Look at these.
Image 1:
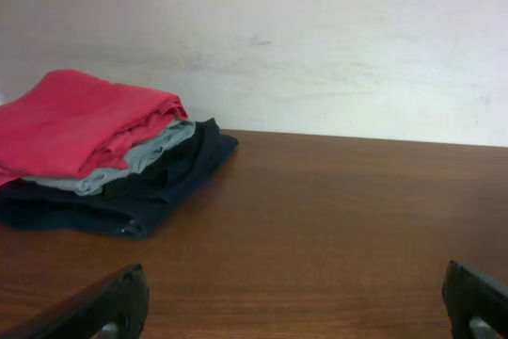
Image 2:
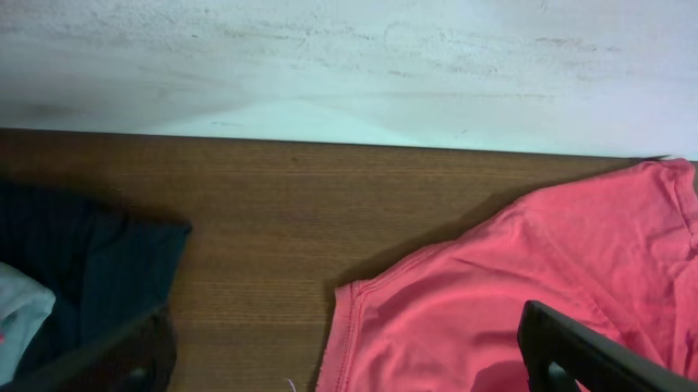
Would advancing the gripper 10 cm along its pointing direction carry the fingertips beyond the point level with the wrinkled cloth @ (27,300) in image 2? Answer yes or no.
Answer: Yes
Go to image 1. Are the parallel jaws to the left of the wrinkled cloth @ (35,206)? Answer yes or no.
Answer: No
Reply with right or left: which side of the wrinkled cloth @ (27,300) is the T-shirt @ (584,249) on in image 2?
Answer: Right
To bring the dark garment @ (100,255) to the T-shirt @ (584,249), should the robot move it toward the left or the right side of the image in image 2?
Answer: Right
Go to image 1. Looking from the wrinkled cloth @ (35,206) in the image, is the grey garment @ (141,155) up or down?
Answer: Up
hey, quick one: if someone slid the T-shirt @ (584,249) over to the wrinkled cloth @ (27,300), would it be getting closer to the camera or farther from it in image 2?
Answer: Closer
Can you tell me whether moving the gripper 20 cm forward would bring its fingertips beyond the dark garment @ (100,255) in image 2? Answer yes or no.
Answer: Yes
